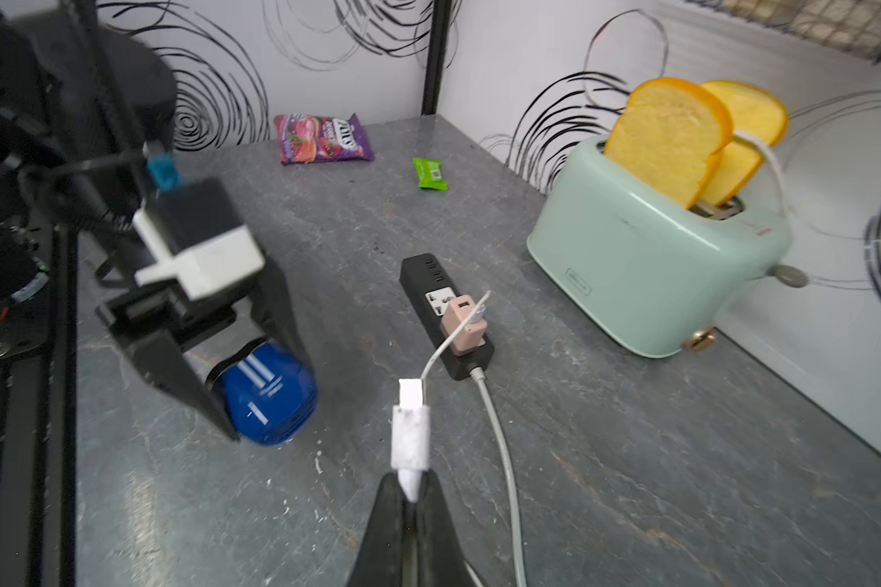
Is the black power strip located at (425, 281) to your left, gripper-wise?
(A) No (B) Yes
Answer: (A)
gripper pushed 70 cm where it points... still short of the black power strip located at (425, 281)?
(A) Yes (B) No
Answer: (B)
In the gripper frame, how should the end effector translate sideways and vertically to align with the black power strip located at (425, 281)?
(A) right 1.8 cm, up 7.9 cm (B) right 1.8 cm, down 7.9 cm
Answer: (B)
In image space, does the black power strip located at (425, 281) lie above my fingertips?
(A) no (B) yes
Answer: (B)
